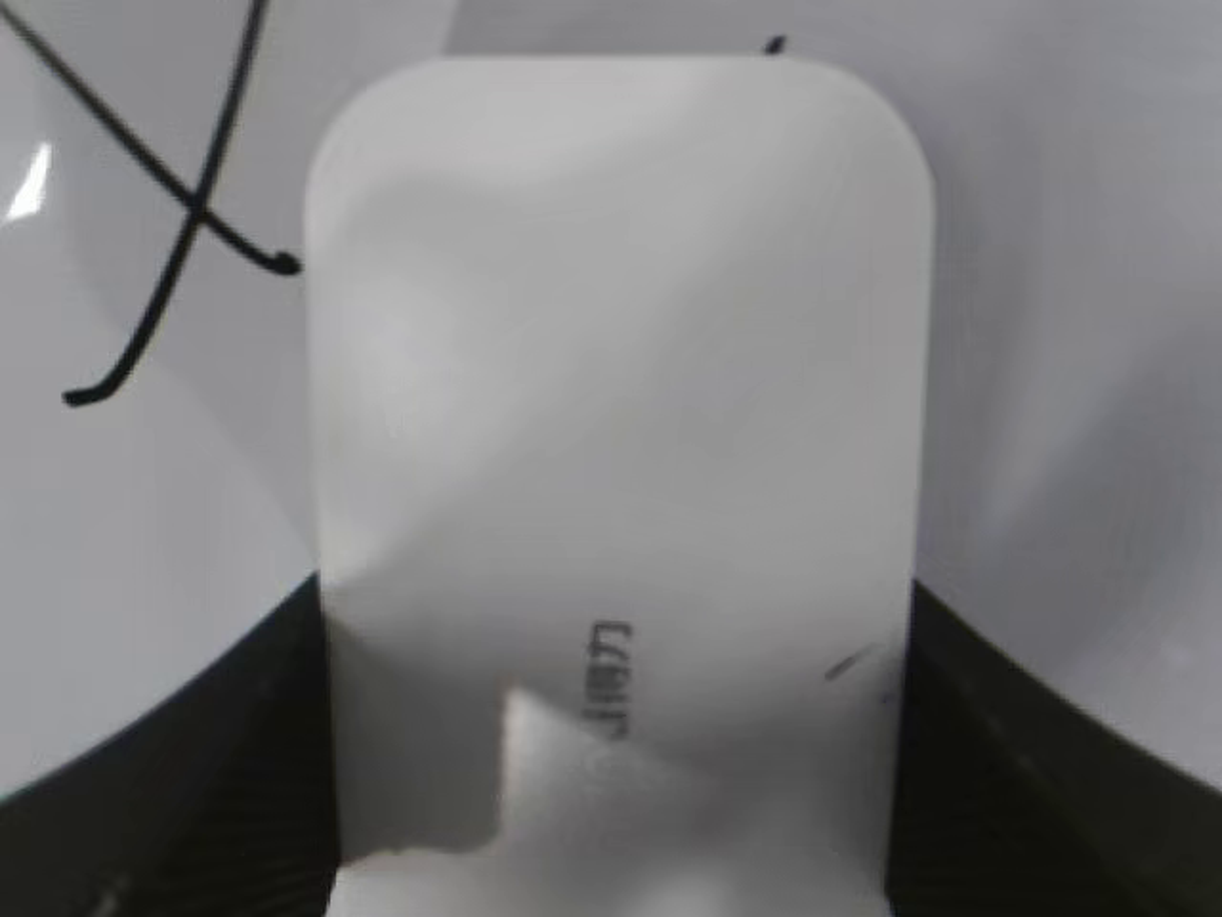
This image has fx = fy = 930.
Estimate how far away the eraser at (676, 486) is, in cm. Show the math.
Physical span ≈ 6.1 cm
Opposite edges: (316, 486), (917, 486)
Span in the image = 917 - 316 = 601 px
Distance = focal length × physical span / span in the image = 930 × 6.1 / 601 = 9.4 cm
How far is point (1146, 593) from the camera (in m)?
0.131
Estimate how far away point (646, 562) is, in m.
0.094
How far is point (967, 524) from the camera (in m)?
0.130
